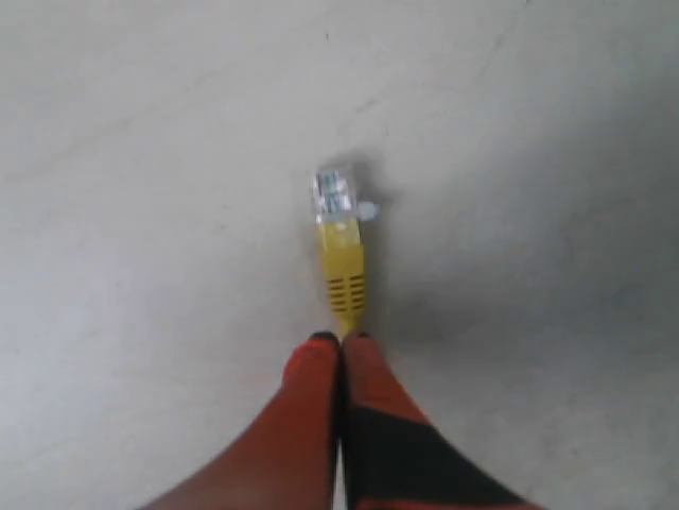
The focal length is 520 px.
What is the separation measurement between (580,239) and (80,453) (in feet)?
0.476

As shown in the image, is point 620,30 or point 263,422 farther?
point 620,30

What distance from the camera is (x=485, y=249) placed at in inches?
5.64

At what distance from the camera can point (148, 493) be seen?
0.139 metres

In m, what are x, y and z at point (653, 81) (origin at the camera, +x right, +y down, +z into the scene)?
(0.087, -0.041, 0.145)

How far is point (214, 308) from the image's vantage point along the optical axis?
0.138 metres

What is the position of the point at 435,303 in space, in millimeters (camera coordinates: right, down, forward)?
(27, 20, 143)

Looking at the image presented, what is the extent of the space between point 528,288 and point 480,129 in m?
0.046

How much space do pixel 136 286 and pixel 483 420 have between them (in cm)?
10.0

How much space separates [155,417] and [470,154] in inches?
4.29

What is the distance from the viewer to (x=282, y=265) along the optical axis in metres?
0.139

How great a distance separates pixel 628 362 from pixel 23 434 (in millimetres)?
163

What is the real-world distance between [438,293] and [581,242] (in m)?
0.042

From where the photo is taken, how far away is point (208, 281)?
13.8 cm

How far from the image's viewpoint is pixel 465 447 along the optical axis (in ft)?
0.478

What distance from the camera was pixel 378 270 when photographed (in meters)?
0.141

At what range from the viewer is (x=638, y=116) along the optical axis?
145mm

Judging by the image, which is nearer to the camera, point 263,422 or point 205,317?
point 263,422

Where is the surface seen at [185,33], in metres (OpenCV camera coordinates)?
(-0.039, -0.051, 0.135)

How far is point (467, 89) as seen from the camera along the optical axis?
141mm
